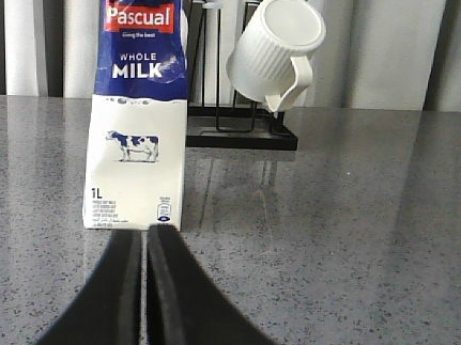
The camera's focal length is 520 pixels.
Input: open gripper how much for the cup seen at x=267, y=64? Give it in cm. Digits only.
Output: 8.3
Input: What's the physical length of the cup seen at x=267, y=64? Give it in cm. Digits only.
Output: 11.7
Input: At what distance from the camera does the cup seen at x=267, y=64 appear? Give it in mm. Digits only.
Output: 549
